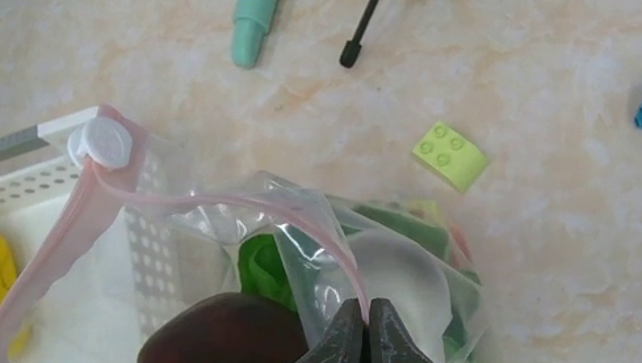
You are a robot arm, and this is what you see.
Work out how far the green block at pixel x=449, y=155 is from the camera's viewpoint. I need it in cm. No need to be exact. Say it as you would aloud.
forty-two centimetres
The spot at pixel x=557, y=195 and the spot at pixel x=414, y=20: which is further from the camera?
the spot at pixel x=414, y=20
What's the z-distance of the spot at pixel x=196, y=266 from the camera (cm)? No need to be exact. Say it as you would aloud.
forty-six centimetres
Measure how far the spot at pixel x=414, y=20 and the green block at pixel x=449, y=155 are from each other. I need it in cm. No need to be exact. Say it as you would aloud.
fourteen centimetres
